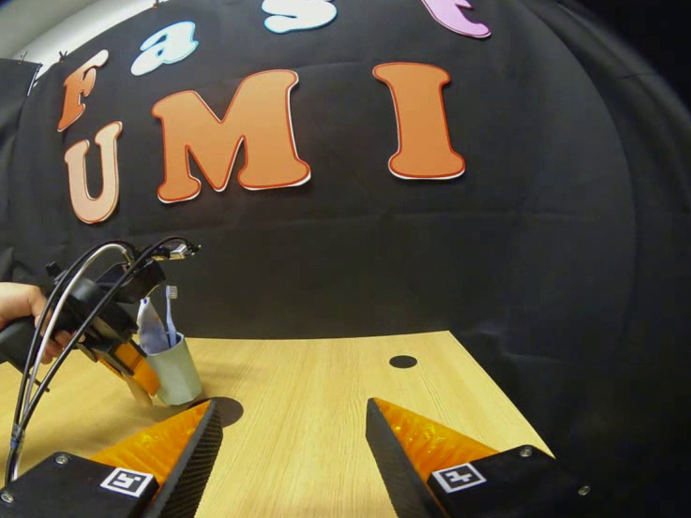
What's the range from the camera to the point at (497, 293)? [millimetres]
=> 594 mm
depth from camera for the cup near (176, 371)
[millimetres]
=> 332 mm
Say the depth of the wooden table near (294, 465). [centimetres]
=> 25.4 cm
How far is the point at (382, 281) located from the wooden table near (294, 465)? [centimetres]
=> 42.5 cm
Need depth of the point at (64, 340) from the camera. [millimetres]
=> 202 mm
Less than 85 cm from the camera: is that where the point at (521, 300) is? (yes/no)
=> Yes
